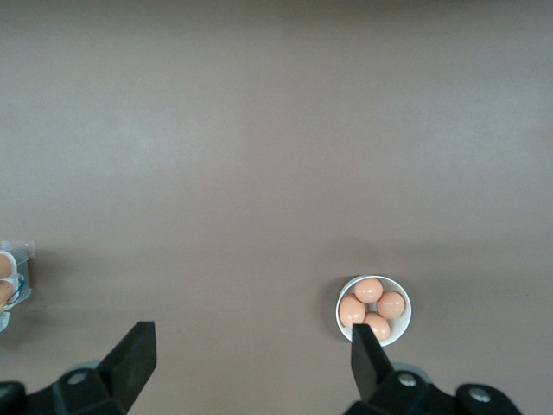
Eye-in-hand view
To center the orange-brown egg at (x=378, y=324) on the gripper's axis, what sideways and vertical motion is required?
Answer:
16.7 cm right, then 15.6 cm down.
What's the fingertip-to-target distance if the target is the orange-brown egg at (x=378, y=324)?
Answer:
40.0 cm.
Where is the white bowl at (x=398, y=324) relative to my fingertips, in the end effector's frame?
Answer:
20.4 cm right, then 16.4 cm down, then 34.3 cm forward.
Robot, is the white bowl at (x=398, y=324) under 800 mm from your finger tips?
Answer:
Yes.
